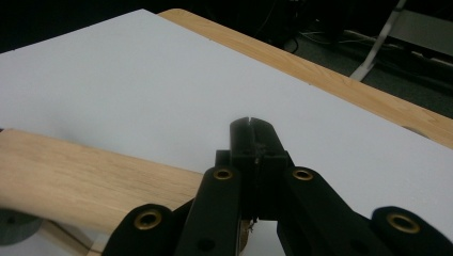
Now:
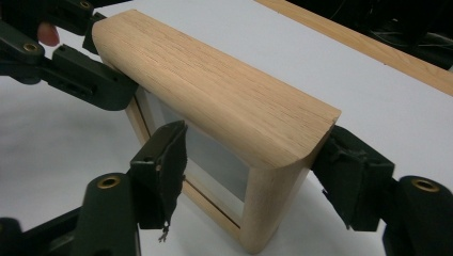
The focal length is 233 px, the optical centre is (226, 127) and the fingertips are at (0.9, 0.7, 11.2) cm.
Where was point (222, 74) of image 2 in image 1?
[146, 186]
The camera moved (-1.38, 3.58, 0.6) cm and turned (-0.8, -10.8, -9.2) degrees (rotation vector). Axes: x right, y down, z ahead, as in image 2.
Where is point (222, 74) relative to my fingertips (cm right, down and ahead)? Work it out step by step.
In image 1: (146, 186)
Lens distortion: small
Without the rotation = (146, 186) rotated by (0.8, 10.8, 9.2) degrees = (185, 170)
Shift in y = 170 - 74 = 96 px
Pixels from centre = 170 - 127 = 43 px
Depth = (focal length · move down - pixels from centre · move ahead) / shift = (233 · 3.58 - 43 · 0.6) / 96 = (834.14 - 25.8) / 96 = 808.34 / 96 = 8.4 cm
Right of the camera = (x - centre x) · depth / focal length = (222 - 226) · 8.4 / 233 = -0.1 cm
Down from the camera = (y - centre y) · depth / focal length = (74 - 127) · 8.4 / 233 = -1.9 cm
Offset = (right, down, depth) - fingertips = (-0.1, -1.9, 8.4) - (0.9, 0.7, 11.2) = (-1.0, -2.6, -2.8) cm
Between the fingers? no
